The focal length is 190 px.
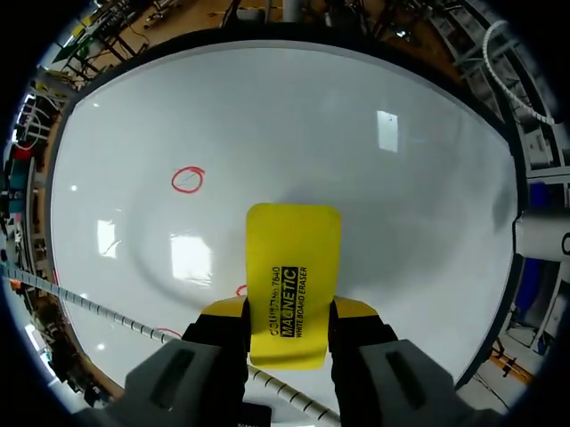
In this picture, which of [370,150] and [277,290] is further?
[370,150]

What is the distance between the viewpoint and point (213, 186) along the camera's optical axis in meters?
0.133

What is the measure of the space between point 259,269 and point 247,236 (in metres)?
0.017

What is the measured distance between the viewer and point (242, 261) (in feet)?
0.441

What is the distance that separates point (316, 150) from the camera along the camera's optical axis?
133mm

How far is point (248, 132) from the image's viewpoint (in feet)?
0.433

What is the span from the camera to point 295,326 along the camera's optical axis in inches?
3.32

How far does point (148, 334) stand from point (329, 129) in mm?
276

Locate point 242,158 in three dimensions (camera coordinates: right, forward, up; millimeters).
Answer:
(-35, 133, 44)

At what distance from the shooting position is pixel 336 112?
13.3 centimetres

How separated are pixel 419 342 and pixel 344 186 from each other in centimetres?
19.8

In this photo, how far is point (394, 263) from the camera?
0.449 ft

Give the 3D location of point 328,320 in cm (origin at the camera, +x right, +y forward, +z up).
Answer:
(2.0, 8.6, -5.3)

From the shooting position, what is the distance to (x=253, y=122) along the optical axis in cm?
13.2

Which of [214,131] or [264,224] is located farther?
[214,131]

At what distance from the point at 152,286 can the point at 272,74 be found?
22.3 cm

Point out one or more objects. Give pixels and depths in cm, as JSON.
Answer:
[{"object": "flat yellow magnetic eraser", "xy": [293, 258], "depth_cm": 8.6}]
